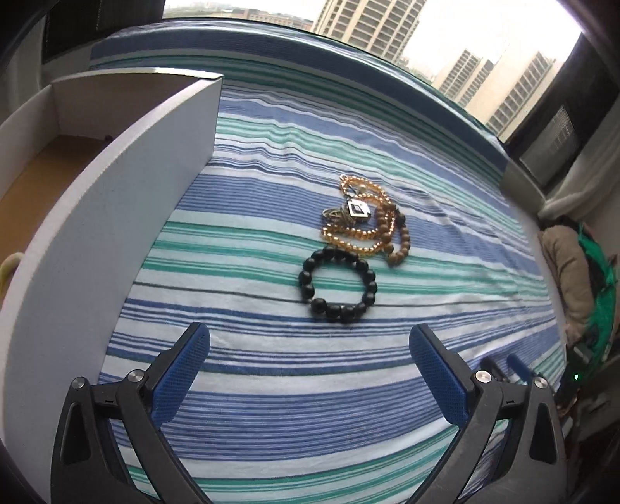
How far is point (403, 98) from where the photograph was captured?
431mm

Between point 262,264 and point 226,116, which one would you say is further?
point 226,116

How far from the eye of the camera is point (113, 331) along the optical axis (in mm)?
125

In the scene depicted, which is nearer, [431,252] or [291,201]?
[291,201]

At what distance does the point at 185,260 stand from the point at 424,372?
180 millimetres

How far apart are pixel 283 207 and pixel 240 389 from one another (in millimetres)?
170

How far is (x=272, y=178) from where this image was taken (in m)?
0.25

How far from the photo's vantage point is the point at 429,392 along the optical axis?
18.1cm

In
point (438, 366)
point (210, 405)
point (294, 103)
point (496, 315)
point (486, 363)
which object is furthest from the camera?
point (294, 103)

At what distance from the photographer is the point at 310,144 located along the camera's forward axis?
0.32 meters

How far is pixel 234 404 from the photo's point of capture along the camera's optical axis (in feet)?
0.44

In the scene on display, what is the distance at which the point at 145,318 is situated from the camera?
0.460 feet

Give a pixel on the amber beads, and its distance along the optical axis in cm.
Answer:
[359,233], 24.7 cm

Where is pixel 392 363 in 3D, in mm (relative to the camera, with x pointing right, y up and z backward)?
(74, -94, -187)

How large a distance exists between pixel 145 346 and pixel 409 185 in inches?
15.48

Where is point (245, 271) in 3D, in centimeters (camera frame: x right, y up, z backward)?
(-5.0, -1.2, -18.6)

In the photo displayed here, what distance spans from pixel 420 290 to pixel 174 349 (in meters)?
0.24

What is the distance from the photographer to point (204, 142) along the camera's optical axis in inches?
8.07
